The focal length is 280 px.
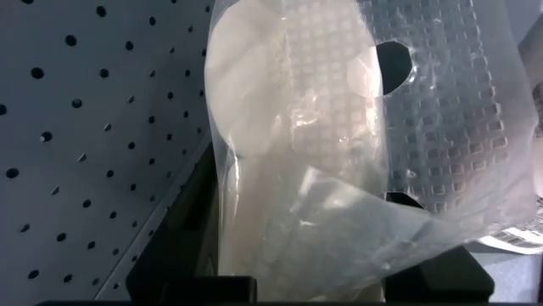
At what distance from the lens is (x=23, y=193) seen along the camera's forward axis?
163mm

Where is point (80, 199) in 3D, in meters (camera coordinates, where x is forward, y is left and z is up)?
(0.191, 0.131, -0.030)

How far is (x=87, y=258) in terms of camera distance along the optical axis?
204 millimetres

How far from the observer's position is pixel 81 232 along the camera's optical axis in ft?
0.644

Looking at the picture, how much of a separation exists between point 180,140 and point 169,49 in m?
0.077

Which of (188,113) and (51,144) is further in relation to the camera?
(188,113)

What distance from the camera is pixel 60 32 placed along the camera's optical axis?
16.0 cm

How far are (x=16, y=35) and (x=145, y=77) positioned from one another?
0.247 ft

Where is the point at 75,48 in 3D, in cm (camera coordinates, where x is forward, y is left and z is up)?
(16.7, 11.8, 6.5)

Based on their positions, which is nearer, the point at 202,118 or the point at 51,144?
the point at 51,144

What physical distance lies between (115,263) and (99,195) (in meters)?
0.063

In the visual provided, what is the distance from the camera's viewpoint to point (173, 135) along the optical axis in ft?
0.802

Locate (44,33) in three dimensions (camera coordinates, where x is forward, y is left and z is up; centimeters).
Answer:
(15.4, 12.5, 6.8)

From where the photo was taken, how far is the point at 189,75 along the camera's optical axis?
24.3cm

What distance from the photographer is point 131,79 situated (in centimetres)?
20.1

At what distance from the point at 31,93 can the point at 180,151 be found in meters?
0.117

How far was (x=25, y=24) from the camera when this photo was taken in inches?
5.76

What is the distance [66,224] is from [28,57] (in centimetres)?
10.7

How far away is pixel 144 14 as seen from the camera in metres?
0.197

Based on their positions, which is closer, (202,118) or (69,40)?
(69,40)

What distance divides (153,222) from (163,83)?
12.2 centimetres
